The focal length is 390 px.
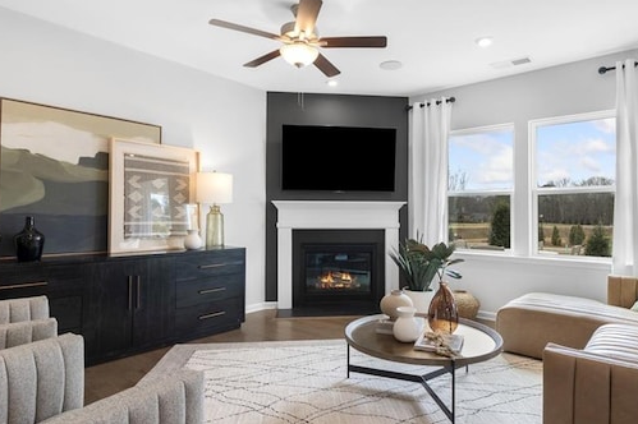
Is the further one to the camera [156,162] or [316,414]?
[156,162]

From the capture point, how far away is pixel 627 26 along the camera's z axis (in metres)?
3.11

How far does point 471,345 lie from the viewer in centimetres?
231

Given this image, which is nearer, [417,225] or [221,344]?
[221,344]

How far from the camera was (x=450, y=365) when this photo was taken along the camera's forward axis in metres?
2.07

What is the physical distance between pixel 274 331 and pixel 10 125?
2829mm

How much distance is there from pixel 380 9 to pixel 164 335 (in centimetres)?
331

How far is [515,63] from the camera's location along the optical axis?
3.93 metres

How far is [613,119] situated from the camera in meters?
3.72

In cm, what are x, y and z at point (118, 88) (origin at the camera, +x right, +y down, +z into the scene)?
(-189, -116, 394)

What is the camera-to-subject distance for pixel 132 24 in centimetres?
348

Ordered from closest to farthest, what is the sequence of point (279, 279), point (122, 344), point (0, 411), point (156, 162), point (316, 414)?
point (0, 411)
point (316, 414)
point (122, 344)
point (156, 162)
point (279, 279)

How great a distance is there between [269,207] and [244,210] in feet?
1.08

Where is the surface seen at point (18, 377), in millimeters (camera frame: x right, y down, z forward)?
(-1069, 597, 1463)

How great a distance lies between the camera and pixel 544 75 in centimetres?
411

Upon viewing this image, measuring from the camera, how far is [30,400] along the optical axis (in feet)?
4.88

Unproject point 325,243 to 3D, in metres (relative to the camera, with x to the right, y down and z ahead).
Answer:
(0.10, 0.41, 5.03)

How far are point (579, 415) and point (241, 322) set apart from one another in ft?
11.3

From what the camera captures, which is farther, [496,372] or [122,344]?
[122,344]

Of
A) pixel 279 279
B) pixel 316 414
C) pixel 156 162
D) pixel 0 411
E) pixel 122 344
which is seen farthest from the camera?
pixel 279 279

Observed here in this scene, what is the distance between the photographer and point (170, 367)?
3.14m

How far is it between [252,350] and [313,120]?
2963 millimetres

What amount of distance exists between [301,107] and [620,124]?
3.49 m
